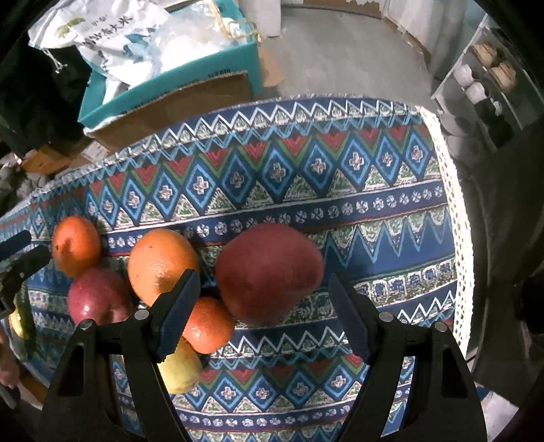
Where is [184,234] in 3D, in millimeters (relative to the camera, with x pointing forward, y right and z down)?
(183, -73, 14)

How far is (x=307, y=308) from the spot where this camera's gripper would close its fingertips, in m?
0.07

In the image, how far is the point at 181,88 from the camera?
27.7 centimetres

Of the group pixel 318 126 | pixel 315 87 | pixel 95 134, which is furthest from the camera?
pixel 315 87

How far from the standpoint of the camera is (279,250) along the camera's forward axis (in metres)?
0.11

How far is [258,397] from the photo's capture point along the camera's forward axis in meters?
0.15

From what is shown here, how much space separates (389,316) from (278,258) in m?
0.06

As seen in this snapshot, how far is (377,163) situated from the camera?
169 mm

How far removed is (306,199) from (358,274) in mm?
81

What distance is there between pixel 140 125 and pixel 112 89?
0.13 metres

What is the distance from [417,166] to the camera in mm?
160

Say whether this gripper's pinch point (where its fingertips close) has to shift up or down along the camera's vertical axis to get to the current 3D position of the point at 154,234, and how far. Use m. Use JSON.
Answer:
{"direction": "up", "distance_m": 0.026}

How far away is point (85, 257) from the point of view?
0.489 feet

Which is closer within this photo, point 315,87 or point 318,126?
point 318,126

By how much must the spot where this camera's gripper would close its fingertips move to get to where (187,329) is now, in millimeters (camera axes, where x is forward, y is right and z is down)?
(5, -58, 45)

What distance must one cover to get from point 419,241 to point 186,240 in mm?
202

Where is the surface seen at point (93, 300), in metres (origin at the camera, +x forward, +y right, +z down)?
(0.122, -0.140, 0.067)

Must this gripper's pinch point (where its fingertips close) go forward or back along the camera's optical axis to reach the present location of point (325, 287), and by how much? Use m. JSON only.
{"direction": "forward", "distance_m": 0.038}

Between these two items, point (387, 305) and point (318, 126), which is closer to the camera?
point (387, 305)

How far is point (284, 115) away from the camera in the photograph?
174 mm

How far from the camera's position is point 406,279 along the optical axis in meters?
0.15

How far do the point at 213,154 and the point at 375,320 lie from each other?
0.571ft

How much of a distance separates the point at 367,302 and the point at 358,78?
88.0 cm

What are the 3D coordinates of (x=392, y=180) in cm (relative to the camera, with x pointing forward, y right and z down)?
(16.7, 12.1, -3.7)

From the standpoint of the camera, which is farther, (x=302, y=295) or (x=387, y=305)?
(x=387, y=305)

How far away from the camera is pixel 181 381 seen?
114 mm

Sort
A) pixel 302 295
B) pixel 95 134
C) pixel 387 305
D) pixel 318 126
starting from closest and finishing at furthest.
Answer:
pixel 302 295
pixel 387 305
pixel 318 126
pixel 95 134
